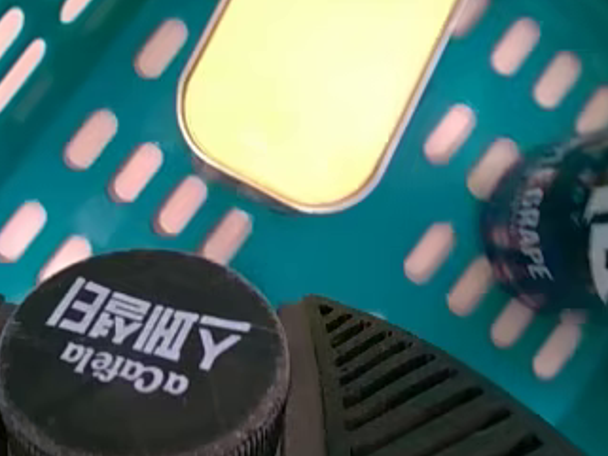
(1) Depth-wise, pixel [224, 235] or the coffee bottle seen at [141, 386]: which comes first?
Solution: the coffee bottle seen at [141, 386]
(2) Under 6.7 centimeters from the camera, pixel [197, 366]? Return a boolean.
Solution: false
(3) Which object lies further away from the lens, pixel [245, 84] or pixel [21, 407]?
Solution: pixel [245, 84]
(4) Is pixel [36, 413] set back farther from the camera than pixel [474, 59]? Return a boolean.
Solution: false
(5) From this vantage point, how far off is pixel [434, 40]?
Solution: approximately 20.1 centimeters
